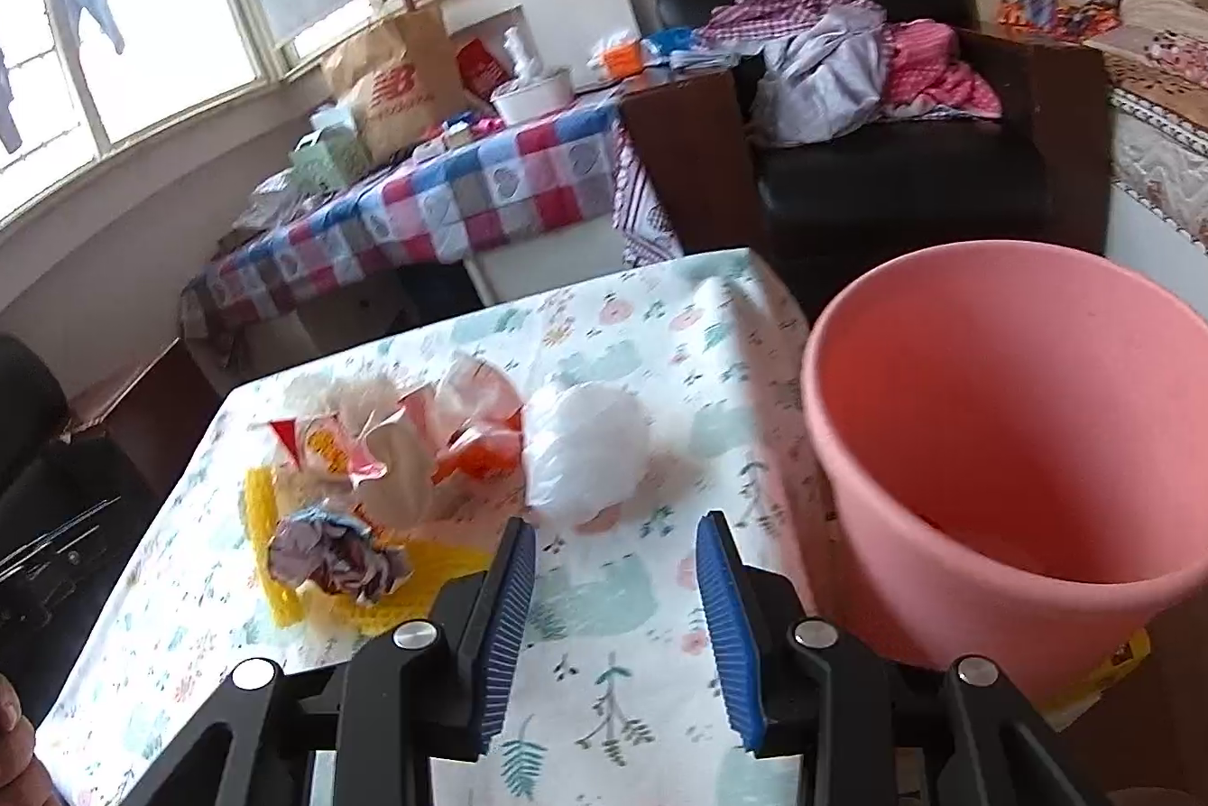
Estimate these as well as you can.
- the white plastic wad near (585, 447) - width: 5.5cm.
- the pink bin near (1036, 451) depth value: 27.1cm.
